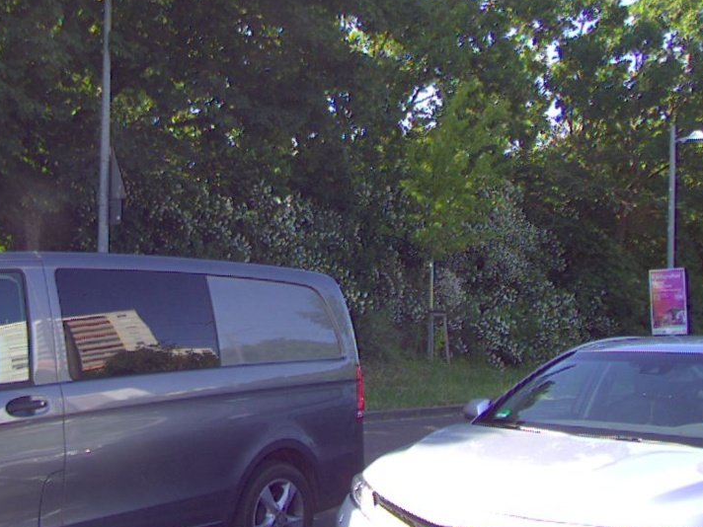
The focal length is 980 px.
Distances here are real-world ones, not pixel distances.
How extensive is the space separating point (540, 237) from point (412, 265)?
5738mm

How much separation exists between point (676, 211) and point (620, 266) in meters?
2.69

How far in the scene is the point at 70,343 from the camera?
491 centimetres

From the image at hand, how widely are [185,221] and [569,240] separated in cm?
1645

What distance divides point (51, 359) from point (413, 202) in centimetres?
2254

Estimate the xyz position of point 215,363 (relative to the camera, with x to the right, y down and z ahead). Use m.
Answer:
(-0.77, 0.55, 5.56)

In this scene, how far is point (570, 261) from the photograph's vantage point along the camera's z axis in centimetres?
3415

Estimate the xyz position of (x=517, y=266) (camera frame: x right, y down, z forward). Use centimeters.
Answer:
(421, 12, 2777)

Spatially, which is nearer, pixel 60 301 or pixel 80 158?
pixel 60 301

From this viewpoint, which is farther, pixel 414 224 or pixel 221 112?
pixel 414 224

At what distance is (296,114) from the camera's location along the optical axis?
15.6m

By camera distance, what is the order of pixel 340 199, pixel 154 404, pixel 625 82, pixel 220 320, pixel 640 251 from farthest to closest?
pixel 640 251 > pixel 625 82 > pixel 340 199 > pixel 220 320 > pixel 154 404

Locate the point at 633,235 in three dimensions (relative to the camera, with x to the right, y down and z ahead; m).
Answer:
(9.50, -0.87, 37.69)

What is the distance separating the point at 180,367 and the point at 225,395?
37cm

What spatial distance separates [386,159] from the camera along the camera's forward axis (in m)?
29.9

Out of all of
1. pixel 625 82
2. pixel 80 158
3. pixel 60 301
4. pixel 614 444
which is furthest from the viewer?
pixel 625 82

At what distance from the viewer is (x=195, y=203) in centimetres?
2000

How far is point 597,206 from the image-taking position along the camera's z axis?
35303 millimetres

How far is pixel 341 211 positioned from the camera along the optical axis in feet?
80.7

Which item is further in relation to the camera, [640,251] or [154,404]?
[640,251]

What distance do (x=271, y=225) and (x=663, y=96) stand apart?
15.0 m

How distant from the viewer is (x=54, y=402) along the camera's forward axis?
15.2 feet

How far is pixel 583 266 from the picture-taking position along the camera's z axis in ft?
108
